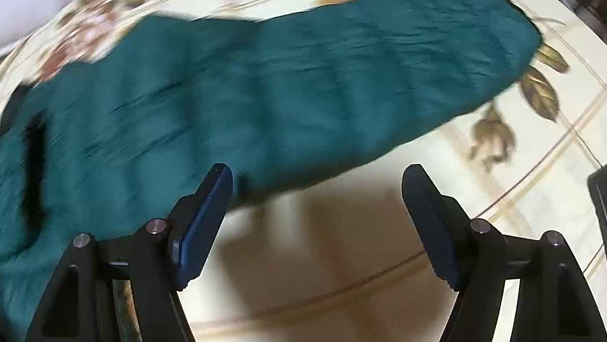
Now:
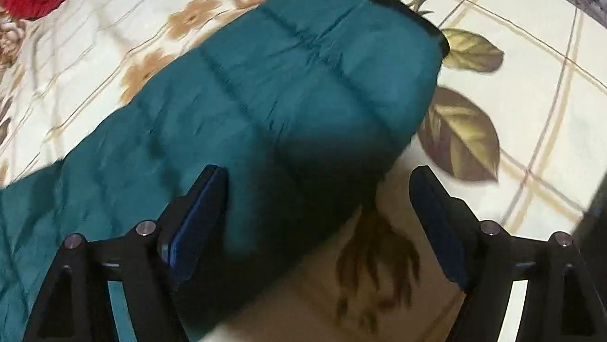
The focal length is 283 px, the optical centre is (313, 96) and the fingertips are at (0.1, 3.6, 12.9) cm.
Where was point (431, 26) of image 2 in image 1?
[538, 30]
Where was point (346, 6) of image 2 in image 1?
[496, 2]
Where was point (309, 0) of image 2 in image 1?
out of view
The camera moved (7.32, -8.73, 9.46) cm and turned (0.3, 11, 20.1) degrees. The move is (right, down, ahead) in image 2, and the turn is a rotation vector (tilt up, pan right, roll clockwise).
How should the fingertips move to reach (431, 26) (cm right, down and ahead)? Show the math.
In image 1: (538, 30)
Lens distortion: too large to triangulate
Estimated depth ≈ 13.9 cm
Right of the camera ≈ 6.4 cm
Down from the camera ≈ -3.7 cm
Offset = (right, down, depth) − fingertips = (6.4, -3.7, 13.9) − (0.1, 3.6, 12.9) = (6.3, -7.3, 1.0) cm
Is that point where the fingertips would close? no
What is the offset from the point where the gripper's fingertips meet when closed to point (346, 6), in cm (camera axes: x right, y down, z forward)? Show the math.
In image 1: (496, 2)
Lens distortion: too large to triangulate
Estimated depth ≈ 15.8 cm
Right of the camera ≈ 2.0 cm
Down from the camera ≈ -5.2 cm
Offset = (right, down, depth) − fingertips = (2.0, -5.2, 15.8) − (0.1, 3.6, 12.9) = (1.9, -8.8, 2.9) cm
Is that point where the fingertips would close? no
